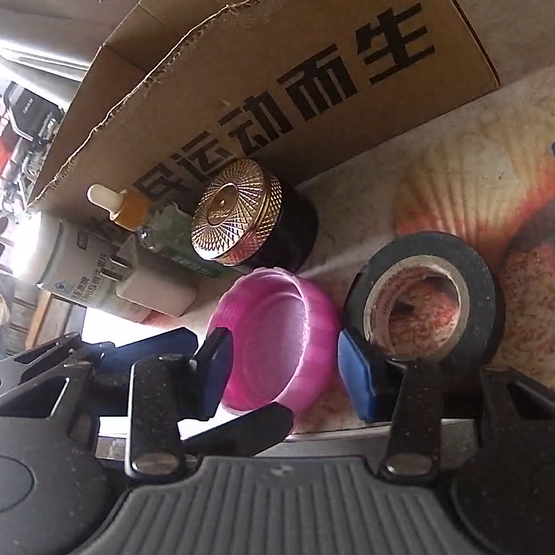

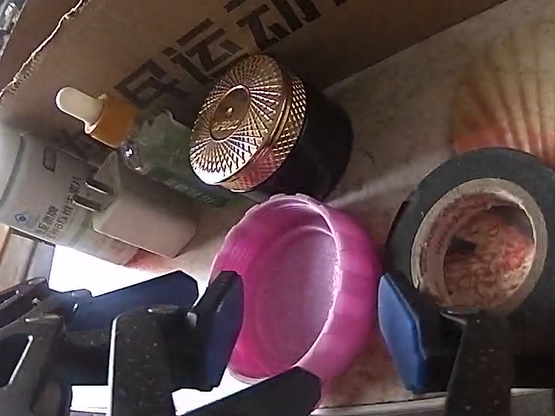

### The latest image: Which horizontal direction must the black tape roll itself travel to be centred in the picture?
left

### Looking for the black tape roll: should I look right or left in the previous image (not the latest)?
right

